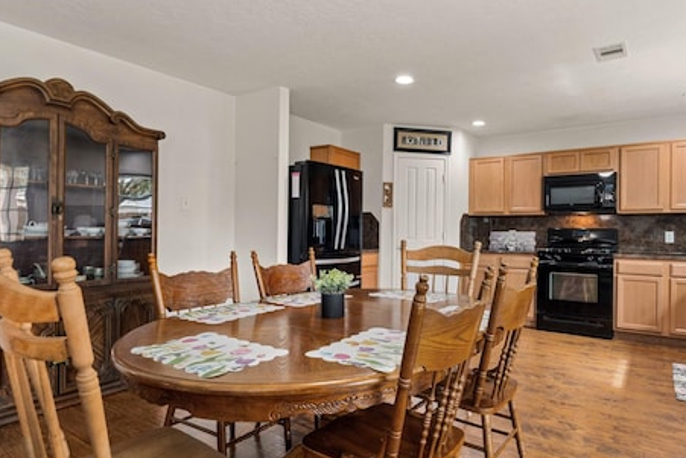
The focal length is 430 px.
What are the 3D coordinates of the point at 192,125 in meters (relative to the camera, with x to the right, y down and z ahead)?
(-1.35, -0.92, 4.01)

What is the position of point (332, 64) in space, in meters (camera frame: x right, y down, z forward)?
(-0.08, -1.28, 3.49)

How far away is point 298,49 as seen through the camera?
3.21 meters

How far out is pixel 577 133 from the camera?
17.2 ft

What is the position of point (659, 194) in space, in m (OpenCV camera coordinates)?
(3.41, -0.37, 4.58)

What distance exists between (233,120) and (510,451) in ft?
11.9

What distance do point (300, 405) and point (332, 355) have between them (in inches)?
9.4

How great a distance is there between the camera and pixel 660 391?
305cm

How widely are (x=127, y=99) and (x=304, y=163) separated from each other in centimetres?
152

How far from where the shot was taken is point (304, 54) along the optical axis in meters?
3.28

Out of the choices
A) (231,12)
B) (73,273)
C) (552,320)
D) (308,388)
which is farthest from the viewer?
(552,320)

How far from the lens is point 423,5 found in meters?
2.55

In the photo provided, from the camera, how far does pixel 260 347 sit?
1.46m

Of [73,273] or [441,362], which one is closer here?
[73,273]

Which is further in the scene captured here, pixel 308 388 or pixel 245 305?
pixel 245 305

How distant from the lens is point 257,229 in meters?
4.13

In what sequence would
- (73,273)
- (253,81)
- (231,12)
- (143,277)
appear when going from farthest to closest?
(253,81), (143,277), (231,12), (73,273)

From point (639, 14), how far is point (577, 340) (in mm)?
3215

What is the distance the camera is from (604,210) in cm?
487

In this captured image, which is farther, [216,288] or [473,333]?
[216,288]

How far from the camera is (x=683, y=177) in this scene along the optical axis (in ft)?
14.6

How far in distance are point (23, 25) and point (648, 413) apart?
474 cm

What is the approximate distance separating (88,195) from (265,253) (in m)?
1.49
